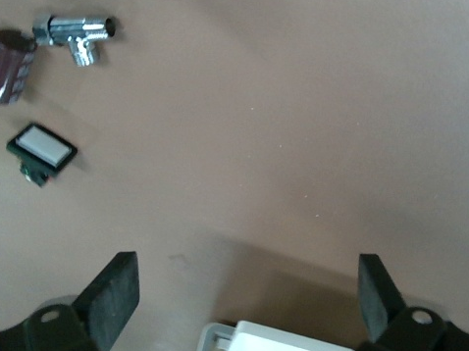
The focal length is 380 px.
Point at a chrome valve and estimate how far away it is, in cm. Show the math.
Location: (76, 34)
Edges: (34, 39), (100, 41)
Apparent size = √((100 - 34)² + (41 - 39)²) = 66 px
Physical size ≈ 4.8 cm
Distance from the camera = focal length · physical size / apparent size = 380 · 4.8 / 66 = 27.6 cm
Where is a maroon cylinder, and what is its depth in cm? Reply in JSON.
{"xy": [7, 66], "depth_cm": 30.0}
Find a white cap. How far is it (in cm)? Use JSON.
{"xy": [44, 151], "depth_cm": 34.6}
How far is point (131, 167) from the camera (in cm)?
37.1
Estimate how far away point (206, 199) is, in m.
0.379
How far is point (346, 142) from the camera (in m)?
0.324
